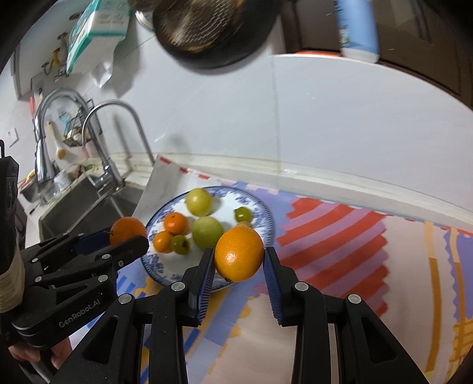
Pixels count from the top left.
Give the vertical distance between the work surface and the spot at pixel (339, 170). 6.1 centimetres.
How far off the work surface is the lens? 22.1 centimetres.
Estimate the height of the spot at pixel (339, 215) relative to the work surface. 0.0 centimetres.
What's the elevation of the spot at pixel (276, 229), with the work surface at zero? 0.0 centimetres.
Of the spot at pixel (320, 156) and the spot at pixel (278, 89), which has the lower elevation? The spot at pixel (320, 156).
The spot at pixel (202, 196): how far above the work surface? 3.9 centimetres.
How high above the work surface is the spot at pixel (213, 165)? 3.8 centimetres.
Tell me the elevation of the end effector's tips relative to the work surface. 10.8 centimetres.
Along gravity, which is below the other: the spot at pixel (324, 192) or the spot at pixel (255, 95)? The spot at pixel (324, 192).
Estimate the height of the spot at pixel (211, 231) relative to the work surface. 3.5 centimetres.
